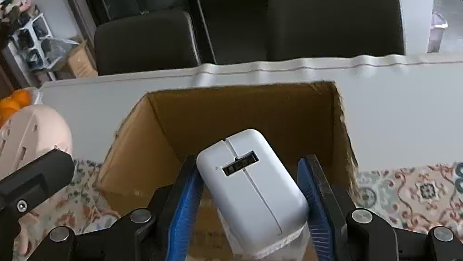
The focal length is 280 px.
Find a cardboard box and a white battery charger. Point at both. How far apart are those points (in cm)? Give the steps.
Cardboard box: pixel (168, 127), depth ≈ 36.8 cm
White battery charger: pixel (262, 206), depth ≈ 8.7 cm
Offset across the image ≈ 11.5 cm
Depth offset = 36.8 - 8.7 = 28.1 cm
Distance = sqrt(offset across the image^2 + depth offset^2) = sqrt(11.5^2 + 28.1^2) = 30.4 cm
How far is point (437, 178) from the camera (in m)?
0.322
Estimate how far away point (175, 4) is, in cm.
164.0
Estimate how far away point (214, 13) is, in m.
2.856
